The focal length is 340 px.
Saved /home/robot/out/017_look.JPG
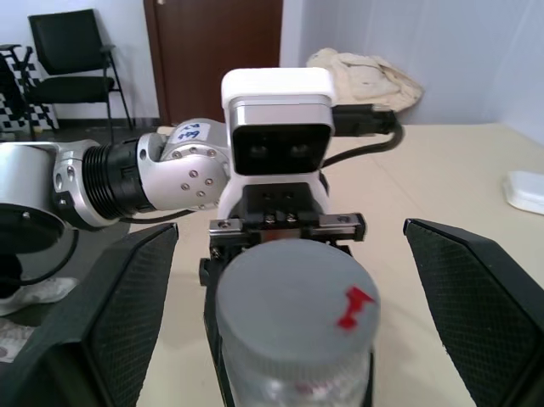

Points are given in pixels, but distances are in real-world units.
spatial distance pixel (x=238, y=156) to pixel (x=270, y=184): 2.6 centimeters
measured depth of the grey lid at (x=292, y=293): 8.3 centimeters
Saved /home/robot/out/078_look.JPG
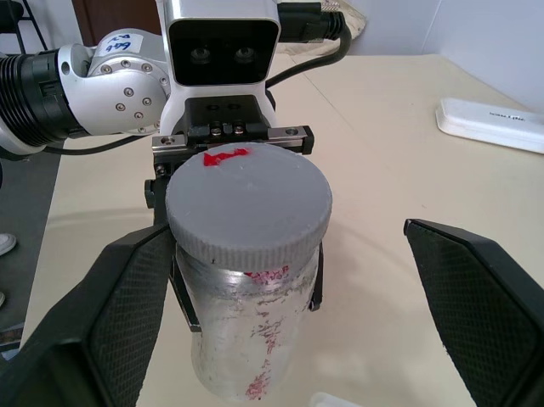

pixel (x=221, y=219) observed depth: 8.9 centimeters
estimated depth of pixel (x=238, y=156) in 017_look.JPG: 14.1 centimeters
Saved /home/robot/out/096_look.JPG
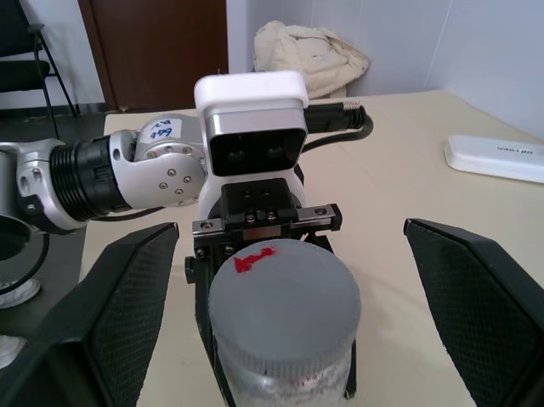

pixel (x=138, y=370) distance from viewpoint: 7.3 centimeters
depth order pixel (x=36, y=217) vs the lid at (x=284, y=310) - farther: Pixel (x=36, y=217)
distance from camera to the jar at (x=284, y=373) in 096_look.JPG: 8.9 centimeters
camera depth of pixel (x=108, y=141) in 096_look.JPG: 23.0 centimeters
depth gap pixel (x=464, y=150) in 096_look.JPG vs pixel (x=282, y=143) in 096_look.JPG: 39.2 centimeters
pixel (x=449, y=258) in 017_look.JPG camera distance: 8.0 centimeters
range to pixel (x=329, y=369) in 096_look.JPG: 9.4 centimeters
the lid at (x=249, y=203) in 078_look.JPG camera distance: 9.4 centimeters
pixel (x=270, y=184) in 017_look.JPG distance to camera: 16.1 centimeters
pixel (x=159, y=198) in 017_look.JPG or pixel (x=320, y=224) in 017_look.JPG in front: Pixel (x=320, y=224) in 017_look.JPG
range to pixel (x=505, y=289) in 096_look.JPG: 6.2 centimeters
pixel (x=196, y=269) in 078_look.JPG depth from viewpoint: 9.4 centimeters
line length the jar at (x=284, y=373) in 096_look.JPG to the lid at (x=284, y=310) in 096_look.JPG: 1.7 centimeters
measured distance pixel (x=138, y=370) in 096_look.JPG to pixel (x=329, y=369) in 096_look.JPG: 5.1 centimeters
